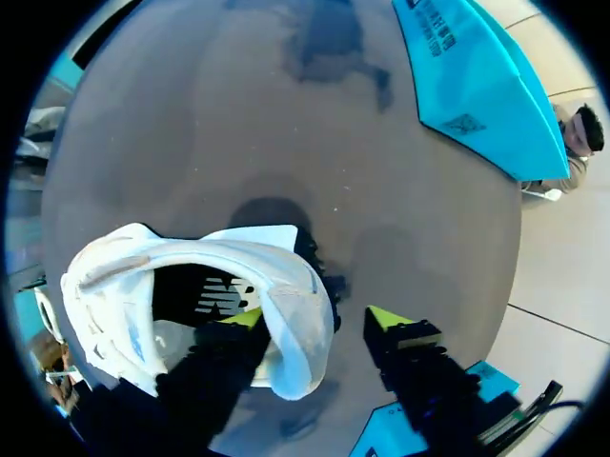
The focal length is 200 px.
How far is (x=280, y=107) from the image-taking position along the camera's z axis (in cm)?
15.7

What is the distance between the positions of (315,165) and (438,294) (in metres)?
0.21

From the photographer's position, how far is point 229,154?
153 mm

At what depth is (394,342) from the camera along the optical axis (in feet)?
0.22

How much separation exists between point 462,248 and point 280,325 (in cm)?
25.4

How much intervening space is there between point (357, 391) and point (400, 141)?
0.31 metres

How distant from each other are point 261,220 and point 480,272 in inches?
12.36

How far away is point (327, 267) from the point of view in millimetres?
179

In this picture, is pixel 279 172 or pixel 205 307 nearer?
pixel 205 307

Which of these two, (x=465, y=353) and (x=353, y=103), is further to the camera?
(x=465, y=353)

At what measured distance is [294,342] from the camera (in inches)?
2.37

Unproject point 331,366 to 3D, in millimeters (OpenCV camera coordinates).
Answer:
(14, 149, 191)

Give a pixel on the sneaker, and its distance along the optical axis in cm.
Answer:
(192, 286), 11.6 cm

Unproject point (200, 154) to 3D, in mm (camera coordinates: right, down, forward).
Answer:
(-106, -71, 147)

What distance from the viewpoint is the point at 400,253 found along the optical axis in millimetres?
194

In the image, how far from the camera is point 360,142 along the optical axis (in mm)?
176

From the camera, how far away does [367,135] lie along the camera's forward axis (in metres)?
0.18

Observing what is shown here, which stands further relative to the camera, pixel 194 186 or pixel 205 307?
pixel 194 186
